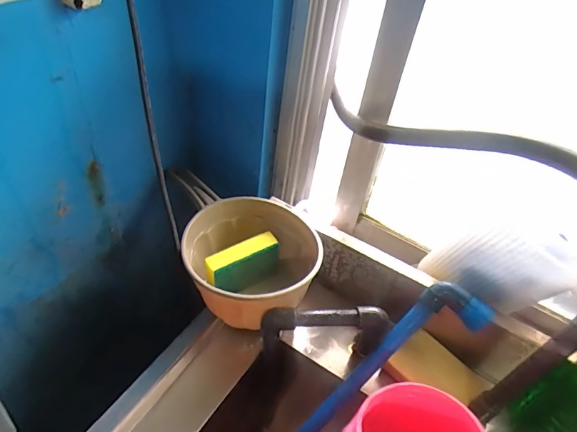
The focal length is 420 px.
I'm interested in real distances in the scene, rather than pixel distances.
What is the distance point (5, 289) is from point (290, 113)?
16.20 inches

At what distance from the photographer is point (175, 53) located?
1.789 ft

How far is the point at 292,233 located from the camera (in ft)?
1.916

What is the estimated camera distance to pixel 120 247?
631 mm

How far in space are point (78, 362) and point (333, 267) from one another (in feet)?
1.518

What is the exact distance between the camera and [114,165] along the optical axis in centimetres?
53.7

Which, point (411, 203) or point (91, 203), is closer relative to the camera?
point (91, 203)

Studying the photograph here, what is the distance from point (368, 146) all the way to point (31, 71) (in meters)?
0.427

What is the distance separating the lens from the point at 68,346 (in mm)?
655

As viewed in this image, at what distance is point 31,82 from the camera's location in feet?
1.335

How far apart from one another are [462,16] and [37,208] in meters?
0.534

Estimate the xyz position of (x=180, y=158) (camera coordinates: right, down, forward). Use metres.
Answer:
(-0.166, -0.089, 0.642)

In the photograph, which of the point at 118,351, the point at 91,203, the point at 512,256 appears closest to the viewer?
the point at 512,256

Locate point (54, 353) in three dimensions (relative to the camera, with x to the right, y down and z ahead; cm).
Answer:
(-36.2, 21.4, 63.5)

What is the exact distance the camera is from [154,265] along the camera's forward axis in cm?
73.3

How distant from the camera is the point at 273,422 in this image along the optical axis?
0.776 meters

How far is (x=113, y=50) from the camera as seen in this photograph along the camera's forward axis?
46.0 cm

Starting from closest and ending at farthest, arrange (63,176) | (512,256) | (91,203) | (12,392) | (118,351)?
(512,256) → (63,176) → (91,203) → (12,392) → (118,351)

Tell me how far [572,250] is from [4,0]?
716 mm

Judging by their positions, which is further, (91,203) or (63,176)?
(91,203)

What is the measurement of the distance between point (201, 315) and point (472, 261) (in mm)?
355

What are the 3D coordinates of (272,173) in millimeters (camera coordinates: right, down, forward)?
(-24, -63, 633)

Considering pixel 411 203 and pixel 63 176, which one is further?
pixel 411 203
